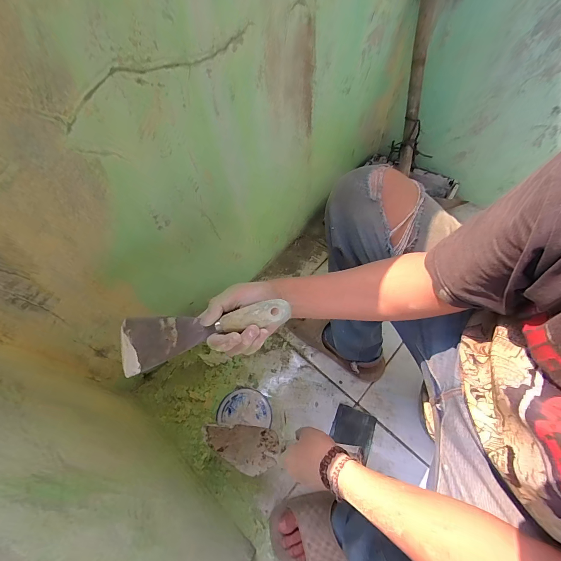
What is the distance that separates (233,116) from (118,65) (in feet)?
0.630

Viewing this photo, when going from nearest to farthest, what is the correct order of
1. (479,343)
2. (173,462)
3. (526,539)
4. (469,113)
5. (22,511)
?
(22,511) → (526,539) → (479,343) → (173,462) → (469,113)

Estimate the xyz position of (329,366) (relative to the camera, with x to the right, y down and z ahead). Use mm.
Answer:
(119, 210, 724)

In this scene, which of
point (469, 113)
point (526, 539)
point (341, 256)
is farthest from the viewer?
point (469, 113)

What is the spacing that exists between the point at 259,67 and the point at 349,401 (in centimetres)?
67.7

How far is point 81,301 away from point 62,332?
0.182 feet

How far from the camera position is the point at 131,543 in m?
0.303

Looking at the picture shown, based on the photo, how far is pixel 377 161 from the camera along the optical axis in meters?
1.015

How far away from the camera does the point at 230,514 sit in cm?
57.3

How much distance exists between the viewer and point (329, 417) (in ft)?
2.165

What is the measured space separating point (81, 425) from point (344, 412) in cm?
49.8

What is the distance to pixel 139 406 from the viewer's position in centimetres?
66.4

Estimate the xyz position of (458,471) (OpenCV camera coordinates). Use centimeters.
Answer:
(21.7, 23.3, 36.0)

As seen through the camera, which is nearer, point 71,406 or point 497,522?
point 497,522

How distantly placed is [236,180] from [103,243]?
0.903 feet

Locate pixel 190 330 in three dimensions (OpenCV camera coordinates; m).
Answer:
(-0.107, 0.059, 0.349)

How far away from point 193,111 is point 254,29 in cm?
14.8

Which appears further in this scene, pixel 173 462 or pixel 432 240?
pixel 173 462

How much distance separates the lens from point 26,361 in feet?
1.353

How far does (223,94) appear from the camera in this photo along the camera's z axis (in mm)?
451

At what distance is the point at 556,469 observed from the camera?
211 mm

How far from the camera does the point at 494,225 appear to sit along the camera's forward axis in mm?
270

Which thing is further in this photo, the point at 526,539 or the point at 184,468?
the point at 184,468
